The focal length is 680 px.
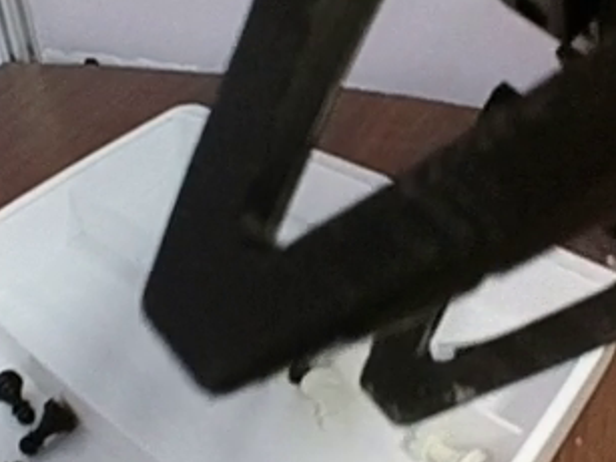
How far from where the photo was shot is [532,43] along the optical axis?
0.448m

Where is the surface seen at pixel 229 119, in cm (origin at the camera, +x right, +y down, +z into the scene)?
(-0.8, -1.1, 6.8)

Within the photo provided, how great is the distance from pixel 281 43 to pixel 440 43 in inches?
17.31

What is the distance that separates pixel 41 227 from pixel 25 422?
118mm

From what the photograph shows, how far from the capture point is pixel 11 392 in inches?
10.17

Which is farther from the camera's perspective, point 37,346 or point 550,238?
point 37,346

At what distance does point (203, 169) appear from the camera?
6.9 centimetres

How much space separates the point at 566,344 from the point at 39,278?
11.01 inches

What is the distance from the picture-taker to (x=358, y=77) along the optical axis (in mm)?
514

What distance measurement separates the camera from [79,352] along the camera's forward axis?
0.944ft

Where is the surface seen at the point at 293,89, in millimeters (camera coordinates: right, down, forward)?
(-1, -14, 66)

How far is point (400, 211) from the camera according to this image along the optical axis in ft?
0.186

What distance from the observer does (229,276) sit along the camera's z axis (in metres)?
0.065

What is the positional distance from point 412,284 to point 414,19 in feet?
1.499

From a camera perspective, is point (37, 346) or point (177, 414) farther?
point (37, 346)

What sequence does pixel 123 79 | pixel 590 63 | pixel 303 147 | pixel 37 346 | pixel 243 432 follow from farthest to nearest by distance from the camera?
pixel 123 79 > pixel 37 346 > pixel 243 432 > pixel 303 147 > pixel 590 63

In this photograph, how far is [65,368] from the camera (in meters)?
0.281

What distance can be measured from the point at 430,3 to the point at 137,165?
0.241 meters

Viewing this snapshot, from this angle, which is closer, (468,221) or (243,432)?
(468,221)

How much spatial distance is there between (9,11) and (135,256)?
42.1 centimetres

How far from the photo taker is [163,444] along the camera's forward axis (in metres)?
0.246

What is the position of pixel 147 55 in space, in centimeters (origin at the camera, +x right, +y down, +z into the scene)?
(-15.2, -16.9, 62.1)

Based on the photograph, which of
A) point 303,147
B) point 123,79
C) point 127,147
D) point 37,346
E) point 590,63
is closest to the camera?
point 590,63
